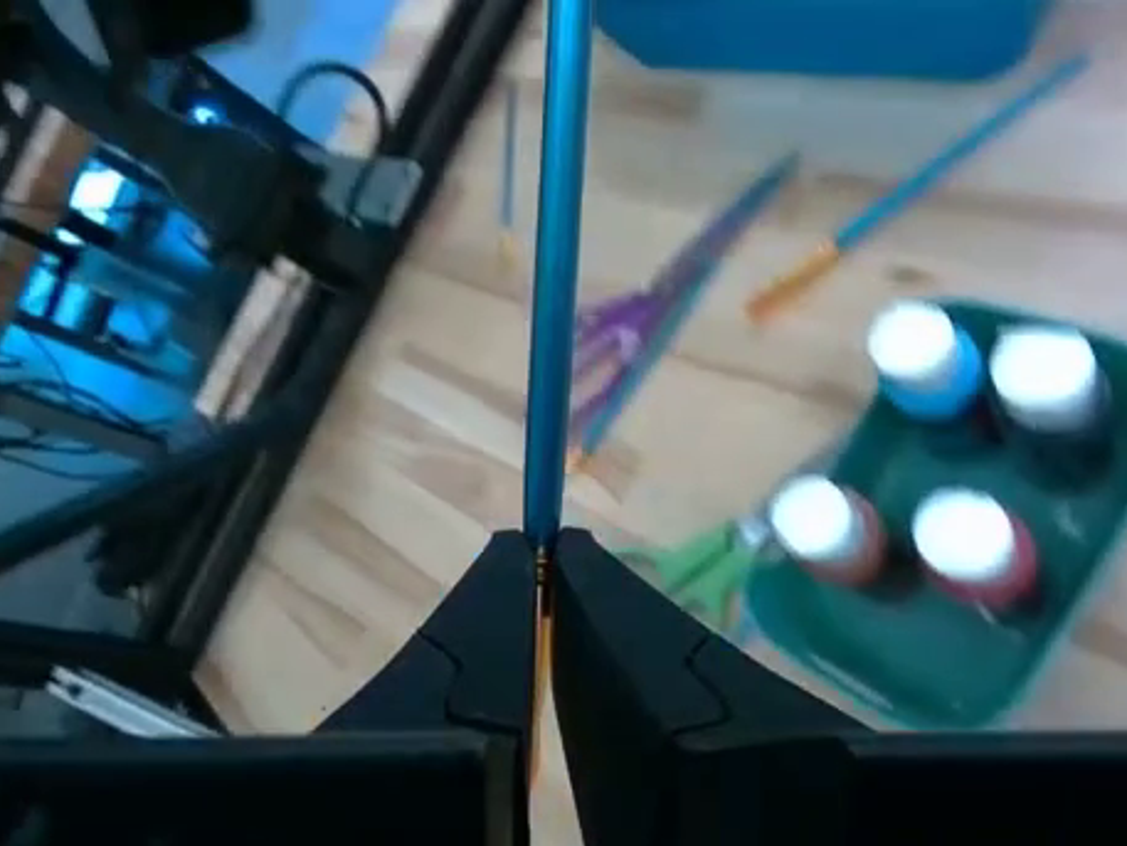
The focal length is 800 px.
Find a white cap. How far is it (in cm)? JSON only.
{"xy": [963, 529], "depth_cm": 24.5}
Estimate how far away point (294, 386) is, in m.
0.63
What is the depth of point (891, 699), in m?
0.31
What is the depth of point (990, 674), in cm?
31.0
